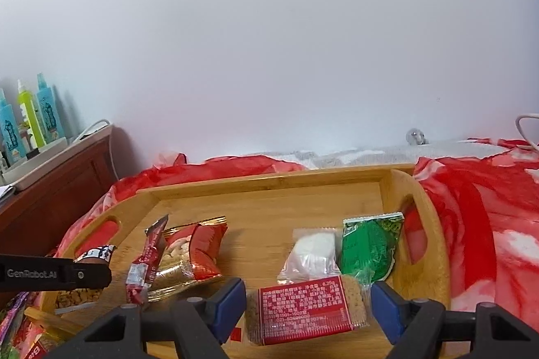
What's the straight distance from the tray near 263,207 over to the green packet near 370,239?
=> 147 millimeters
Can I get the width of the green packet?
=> 39 millimeters
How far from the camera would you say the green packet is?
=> 214 millimeters
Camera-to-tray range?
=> 327 millimeters
